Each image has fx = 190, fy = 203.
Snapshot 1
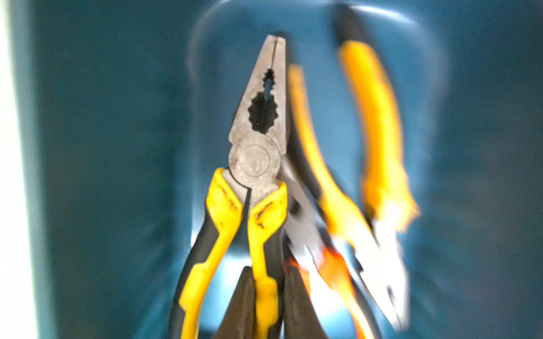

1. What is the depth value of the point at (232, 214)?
77 millimeters
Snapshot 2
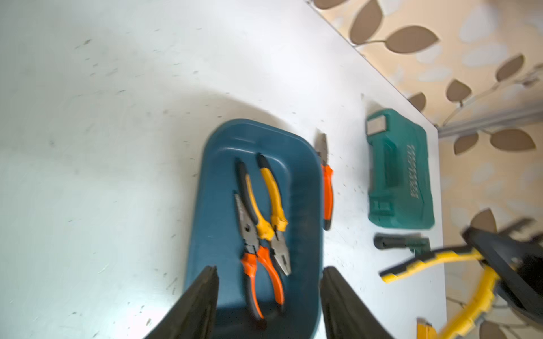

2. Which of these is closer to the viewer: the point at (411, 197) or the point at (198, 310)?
The point at (198, 310)
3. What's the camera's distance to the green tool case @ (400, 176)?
400 millimeters
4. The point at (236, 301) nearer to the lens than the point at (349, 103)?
Yep
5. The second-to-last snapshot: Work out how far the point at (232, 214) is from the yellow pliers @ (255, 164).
21 millimeters
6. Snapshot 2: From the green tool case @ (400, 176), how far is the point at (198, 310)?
446 millimeters
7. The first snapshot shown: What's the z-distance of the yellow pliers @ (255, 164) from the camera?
79 millimeters
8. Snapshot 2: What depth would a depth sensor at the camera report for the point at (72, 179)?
182 millimeters
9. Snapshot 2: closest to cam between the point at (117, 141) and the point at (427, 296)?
The point at (117, 141)
